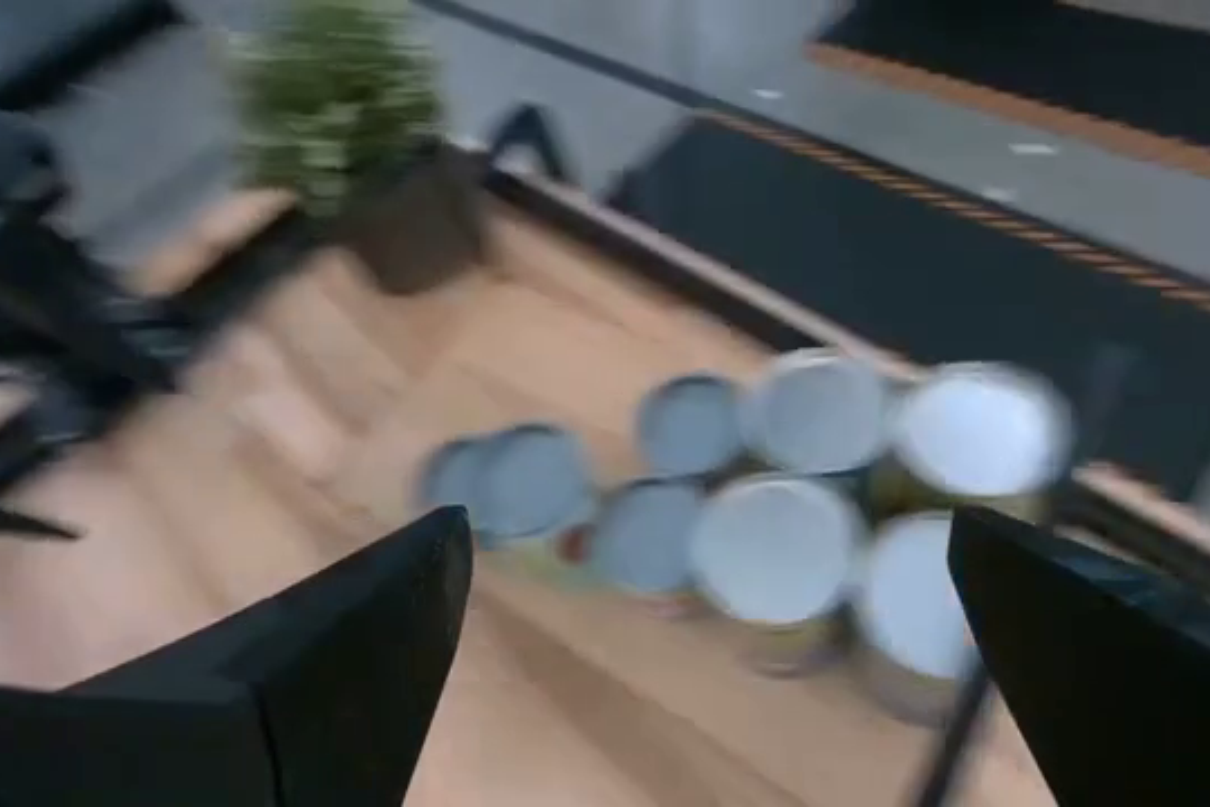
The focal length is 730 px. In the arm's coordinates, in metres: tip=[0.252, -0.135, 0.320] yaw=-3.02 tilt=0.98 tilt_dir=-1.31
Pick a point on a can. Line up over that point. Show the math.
Can: at (780, 527)
Spot straight below the gripper: (806, 804)
Offset right in the picture ≈ 0.004 m
Offset up in the picture ≈ 0.090 m
Picture right, in the arm's axes = (cos(yaw), sin(yaw)) = (cos(-3.02), sin(-3.02)) = (-0.993, -0.121)
Picture up, in the arm's axes = (-sin(yaw), cos(yaw)) = (0.121, -0.993)
Move = offset right * picture right + offset up * picture up = 0.004 * (-0.993, -0.121) + 0.090 * (0.121, -0.993) = (0.007, -0.090) m
Target = tip + move = (0.252, -0.135) + (0.007, -0.090) = (0.259, -0.225) m
Length of the move = sqrt(0.007^2 + (-0.090)^2) = 0.090 m
Lined up before moving (within 0.02 m)? 0.090 >= 0.02, so no
